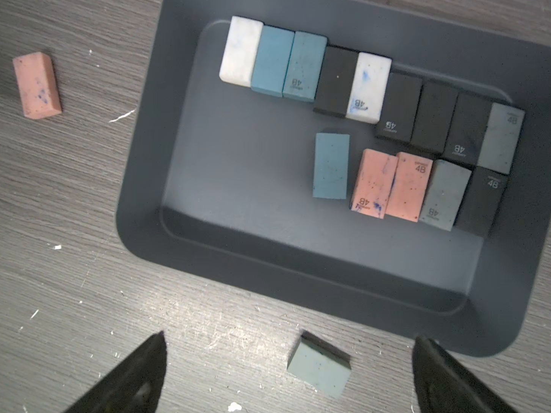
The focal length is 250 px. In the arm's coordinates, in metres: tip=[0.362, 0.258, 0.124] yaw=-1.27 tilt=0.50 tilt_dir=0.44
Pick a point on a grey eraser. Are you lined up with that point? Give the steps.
Grey eraser: at (317, 370)
Where the gripper would land: (306, 273)
Offset right in the image ≈ 0.010 m
Offset up in the image ≈ -0.067 m
Image right, in the arm's axes = (cos(yaw), sin(yaw)) = (cos(-1.27), sin(-1.27)) = (0.296, -0.955)
Image up, in the arm's axes = (-sin(yaw), cos(yaw)) = (0.955, 0.296)
Move = offset right × image right + offset up × image up = 0.010 × (0.296, -0.955) + (-0.067) × (0.955, 0.296) = (-0.061, -0.029) m
Goal = tip + move = (0.362, 0.258) + (-0.061, -0.029) = (0.301, 0.229) m
Length of the move = √((-0.061)² + (-0.029)²) = 0.068 m
Lined up (within 0.02 m)? 0.068 ≥ 0.02, so no
